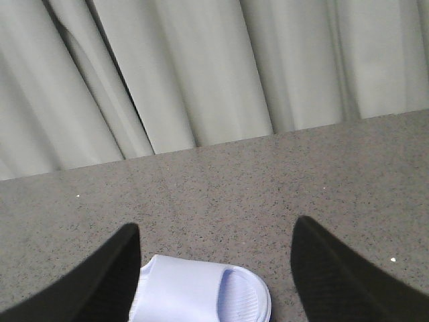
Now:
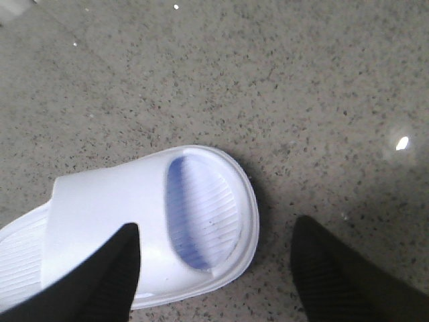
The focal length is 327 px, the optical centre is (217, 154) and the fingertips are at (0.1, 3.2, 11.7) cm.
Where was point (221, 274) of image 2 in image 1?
out of view
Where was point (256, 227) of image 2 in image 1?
[266, 321]
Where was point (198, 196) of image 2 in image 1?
[234, 297]
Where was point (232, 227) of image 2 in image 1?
[252, 318]
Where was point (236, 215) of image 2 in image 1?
[256, 312]
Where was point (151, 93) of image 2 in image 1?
[217, 231]
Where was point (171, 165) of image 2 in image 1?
[225, 271]
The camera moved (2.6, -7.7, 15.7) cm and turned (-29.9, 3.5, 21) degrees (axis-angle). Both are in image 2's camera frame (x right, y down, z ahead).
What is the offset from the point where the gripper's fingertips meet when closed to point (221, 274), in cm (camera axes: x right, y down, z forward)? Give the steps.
Same point in image 1: out of view, so can't triangulate
Depth ≈ 18.1 cm
Right of the camera = (x − centre x) × depth / focal length = (221 − 217) × 18.1 / 327 = 0.2 cm
Down from the camera = (y − centre y) × depth / focal length = (274 − 154) × 18.1 / 327 = 6.6 cm
Offset = (right, down, depth) − fingertips = (0.2, 6.6, 18.1) − (0.1, 3.2, 11.7) = (0.1, 3.4, 6.4) cm
Would closing now pinch that exact spot? no
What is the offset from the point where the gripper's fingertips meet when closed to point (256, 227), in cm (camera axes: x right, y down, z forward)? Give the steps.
Same point in image 1: (266, 321)
Lens distortion: small
Corrected for the turn = (266, 321) rotated by (29.9, -3.5, -21) degrees = (263, 119)
Parallax in y = 119 − 227 = -108 px
Pixels from centre = 119 − 154 = -35 px
Depth = (focal length × move down − pixels from centre × move ahead) / parallax = (327 × (-7.7) − (-35) × 15.7) / (-108) = (-2517.9 − (-549.5)) / (-108) = -1968.4 / (-108) = 18.2 cm
Right of the camera = (x − centre x) × depth / focal length = (256 − 217) × 18.2 / 327 = 2.2 cm
Down from the camera = (y − centre y) × depth / focal length = (227 − 154) × 18.2 / 327 = 4.1 cm
Offset = (right, down, depth) − fingertips = (2.2, 4.1, 18.2) − (0.1, 3.2, 11.7) = (2.1, 0.9, 6.5) cm
Would closing now pinch that exact spot? no
